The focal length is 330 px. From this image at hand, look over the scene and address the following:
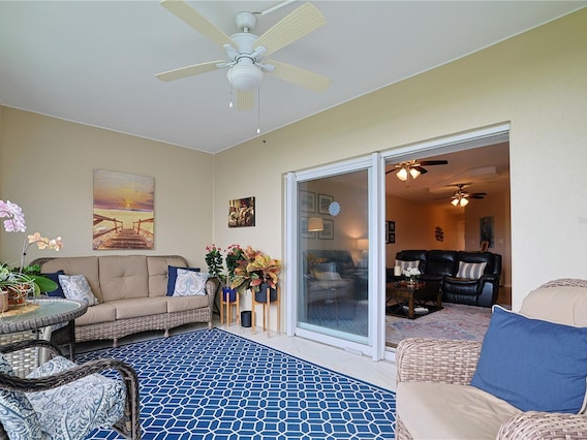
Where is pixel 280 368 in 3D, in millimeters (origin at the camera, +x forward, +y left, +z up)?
(3074, 123, -1373)

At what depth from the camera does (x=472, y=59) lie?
8.92ft

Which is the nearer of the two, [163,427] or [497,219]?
[163,427]

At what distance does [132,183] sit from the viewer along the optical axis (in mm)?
4601

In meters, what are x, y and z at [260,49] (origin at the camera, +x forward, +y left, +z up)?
(2.04, 0.20, 1.05)

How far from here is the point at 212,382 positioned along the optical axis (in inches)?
107

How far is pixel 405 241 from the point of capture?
29.7 ft

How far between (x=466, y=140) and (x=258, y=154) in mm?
2711

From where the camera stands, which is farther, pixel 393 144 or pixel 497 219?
pixel 497 219

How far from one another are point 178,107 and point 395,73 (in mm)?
2327

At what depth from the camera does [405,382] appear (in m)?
1.69

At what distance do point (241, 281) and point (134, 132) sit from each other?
2541 millimetres

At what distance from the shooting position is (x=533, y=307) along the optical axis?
1769 mm

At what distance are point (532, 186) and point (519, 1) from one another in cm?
121

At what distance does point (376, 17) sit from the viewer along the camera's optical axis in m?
2.25

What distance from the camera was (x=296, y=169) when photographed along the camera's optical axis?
417 centimetres

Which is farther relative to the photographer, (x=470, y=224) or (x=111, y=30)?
(x=470, y=224)

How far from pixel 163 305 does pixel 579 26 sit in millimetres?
4488

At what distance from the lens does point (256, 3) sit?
2.10 meters

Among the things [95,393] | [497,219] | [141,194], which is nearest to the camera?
[95,393]

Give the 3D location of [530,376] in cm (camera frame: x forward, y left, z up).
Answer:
(143, -100, -66)

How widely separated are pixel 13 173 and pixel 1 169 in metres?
0.11

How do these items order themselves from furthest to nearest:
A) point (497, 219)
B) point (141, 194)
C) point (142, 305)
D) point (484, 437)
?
point (497, 219) → point (141, 194) → point (142, 305) → point (484, 437)
